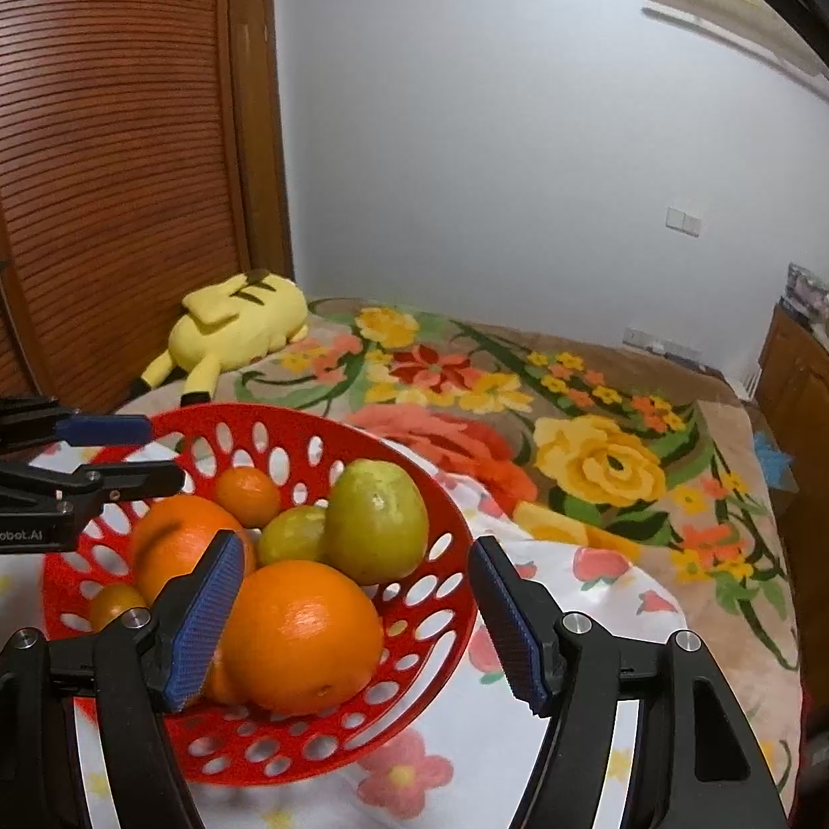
Can you estimate how wide the yellow-green fruit at x=375, y=516 actually is?
Answer: 52 mm
How far is the green fruit at x=294, y=534 located from the red perforated basket at x=223, y=745?
Answer: 130 mm
In three-dimensional space, how far apart are the yellow-green fruit at x=375, y=516 and the yellow plush toy at x=238, y=320?
Answer: 845 mm
